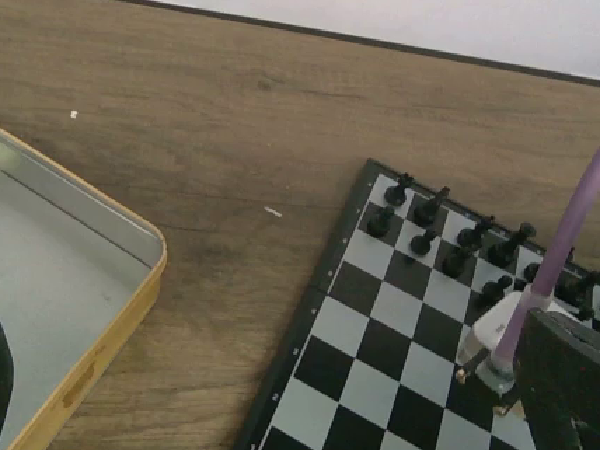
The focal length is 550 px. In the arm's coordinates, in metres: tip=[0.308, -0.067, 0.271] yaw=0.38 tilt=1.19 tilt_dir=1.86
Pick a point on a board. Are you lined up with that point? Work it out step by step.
Board: pixel (359, 401)
Spot straight below the gripper: below the picture
Gap right in the picture ≈ 0.114 m
Gap up in the picture ≈ 0.073 m
Picture right, in the arm's axes = (cos(yaw), sin(yaw)) = (cos(0.38), sin(0.38)) = (0.929, 0.371)
Picture up, in the arm's axes = (-sin(yaw), cos(yaw)) = (-0.371, 0.929)
Move = gap right × picture right + gap up × picture up = 0.114 × (0.929, 0.371) + 0.073 × (-0.371, 0.929) = (0.079, 0.110) m
Goal = tip + move = (0.308, -0.067) + (0.079, 0.110) = (0.387, 0.043) m
Length of the move = √(0.079² + 0.110²) = 0.135 m
Lined up (within 0.02 m)? 0.135 ≥ 0.02, so no
